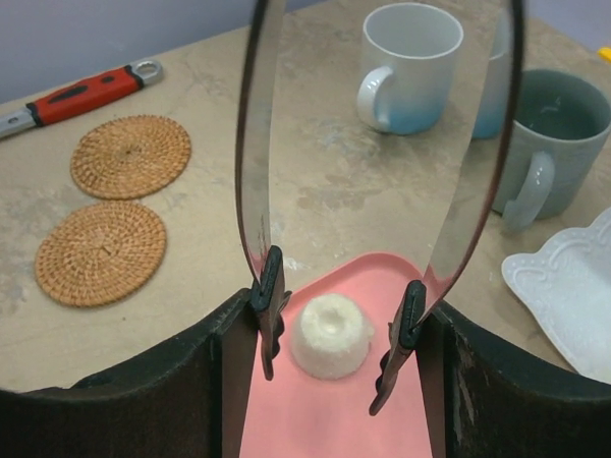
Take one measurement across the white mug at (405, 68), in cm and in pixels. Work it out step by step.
Actual size ~ 7.9 cm
Edges: (362, 64), (453, 73)
Apparent size = sqrt((453 - 362)**2 + (73 - 64)**2) = 91 px
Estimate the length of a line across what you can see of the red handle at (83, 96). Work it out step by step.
Actual size ~ 10.5 cm
Edges: (33, 115), (137, 76)
Apparent size = sqrt((137 - 33)**2 + (115 - 76)**2) = 111 px
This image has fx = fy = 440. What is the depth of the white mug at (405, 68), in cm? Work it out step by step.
Depth = focal length * actual size / apparent size = 440 * 7.9 / 91 = 38.2 cm
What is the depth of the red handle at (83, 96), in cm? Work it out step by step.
Depth = focal length * actual size / apparent size = 440 * 10.5 / 111 = 41.6 cm
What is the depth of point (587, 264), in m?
0.345
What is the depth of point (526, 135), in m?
0.317
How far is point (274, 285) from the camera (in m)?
0.132
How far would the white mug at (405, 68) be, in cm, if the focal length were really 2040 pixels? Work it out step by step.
Depth = focal length * actual size / apparent size = 2040 * 7.9 / 91 = 177.1 cm
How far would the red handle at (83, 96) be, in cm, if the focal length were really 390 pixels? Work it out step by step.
Depth = focal length * actual size / apparent size = 390 * 10.5 / 111 = 36.9 cm
